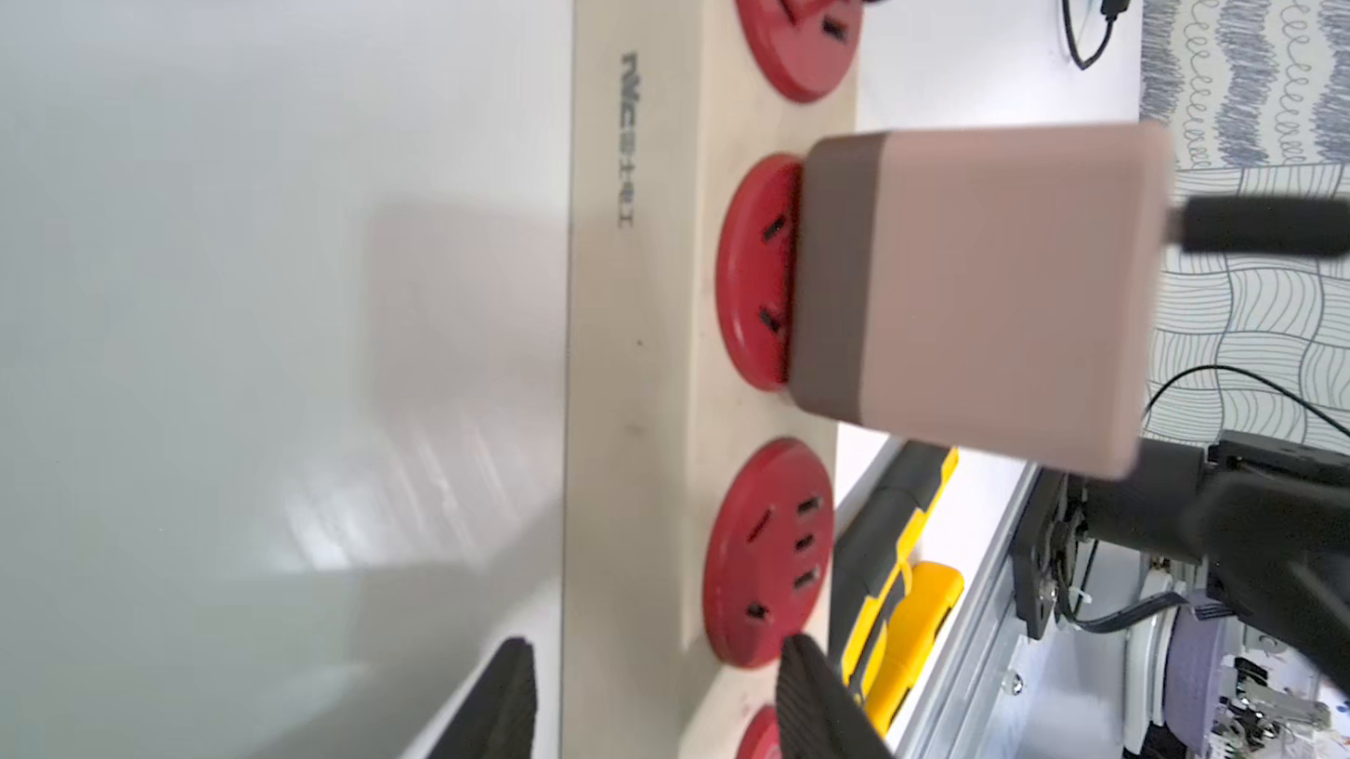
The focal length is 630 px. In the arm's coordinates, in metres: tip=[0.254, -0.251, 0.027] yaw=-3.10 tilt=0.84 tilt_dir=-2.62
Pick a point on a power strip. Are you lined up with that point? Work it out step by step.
Power strip: at (684, 111)
Spot straight below the gripper: (659, 670)
Error right in the image ≈ 0.002 m
Error up in the image ≈ 0.077 m
Image right, in the arm's axes = (cos(yaw), sin(yaw)) = (cos(-3.10), sin(-3.10)) = (-0.999, -0.042)
Image up, in the arm's axes = (-sin(yaw), cos(yaw)) = (0.042, -0.999)
Move = error right × image right + error up × image up = 0.002 × (-0.999, -0.042) + 0.077 × (0.042, -0.999) = (0.001, -0.077) m
New position = tip + move = (0.254, -0.251) + (0.001, -0.077) = (0.255, -0.328) m
Distance to move = √(0.001² + (-0.077)²) = 0.077 m
Lined up (within 0.02 m)? 0.077 ≥ 0.02, so no
